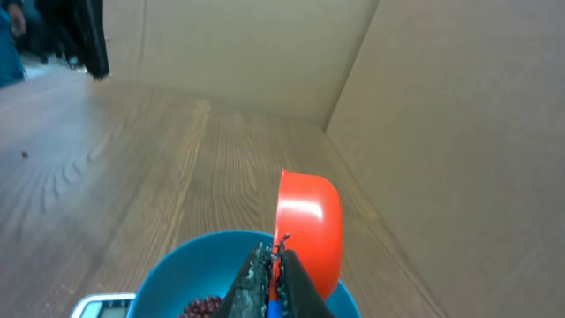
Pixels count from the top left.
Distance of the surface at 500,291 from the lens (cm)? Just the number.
33.1

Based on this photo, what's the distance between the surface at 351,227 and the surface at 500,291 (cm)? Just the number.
22.9

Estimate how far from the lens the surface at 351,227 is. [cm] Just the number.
51.9

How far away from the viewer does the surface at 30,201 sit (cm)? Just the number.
36.7

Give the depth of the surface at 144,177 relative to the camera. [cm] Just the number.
48.0

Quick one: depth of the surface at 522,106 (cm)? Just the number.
35.1

